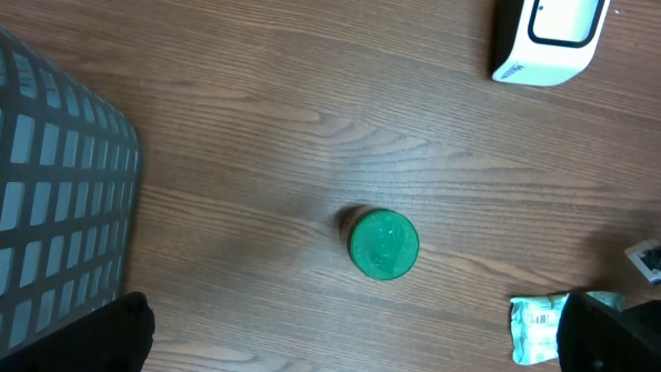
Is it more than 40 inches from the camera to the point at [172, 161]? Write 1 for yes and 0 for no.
0

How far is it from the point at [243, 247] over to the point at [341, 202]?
About 4.8 inches

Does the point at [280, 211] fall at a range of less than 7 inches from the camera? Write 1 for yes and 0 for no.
0

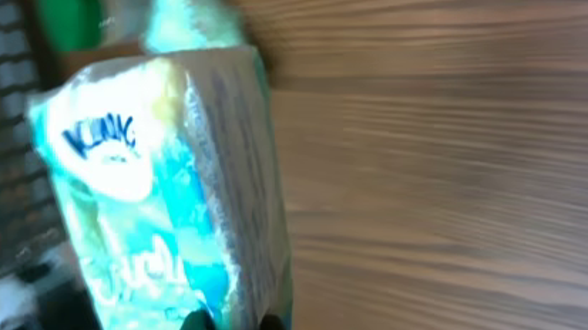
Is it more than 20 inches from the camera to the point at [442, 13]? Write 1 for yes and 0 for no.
0

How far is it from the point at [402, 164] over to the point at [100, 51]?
About 14.6 inches

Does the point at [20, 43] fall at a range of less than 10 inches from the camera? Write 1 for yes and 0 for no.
0

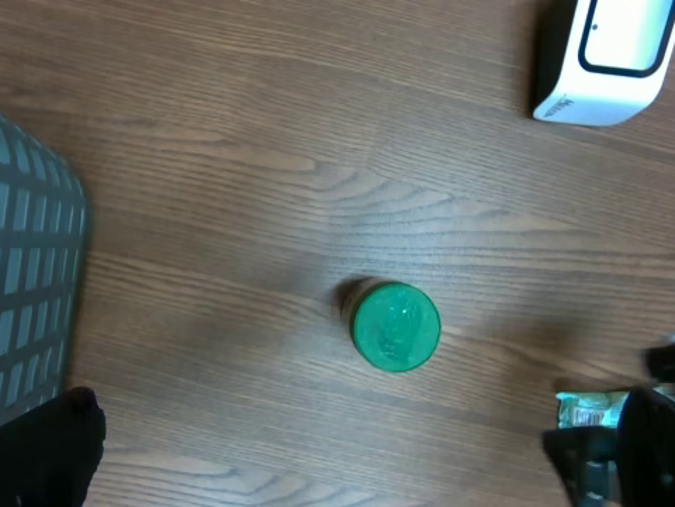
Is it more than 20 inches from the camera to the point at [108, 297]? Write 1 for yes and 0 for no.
0

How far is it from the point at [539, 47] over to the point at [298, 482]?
About 18.3 inches

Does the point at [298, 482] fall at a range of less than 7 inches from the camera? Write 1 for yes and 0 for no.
0

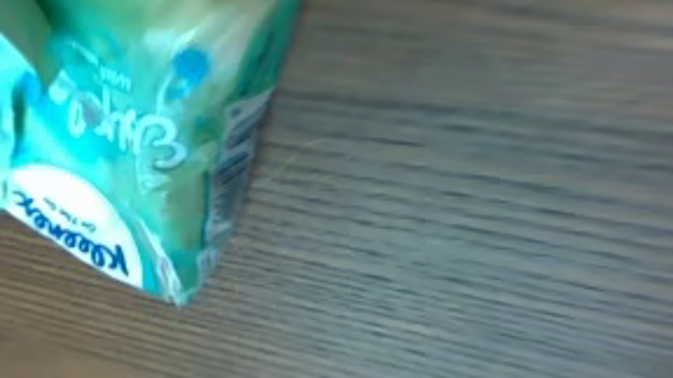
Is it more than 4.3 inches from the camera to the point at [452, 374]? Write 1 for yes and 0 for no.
1

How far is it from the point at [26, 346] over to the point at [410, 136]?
About 5.2 inches

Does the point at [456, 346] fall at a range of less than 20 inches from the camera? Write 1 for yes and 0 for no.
1

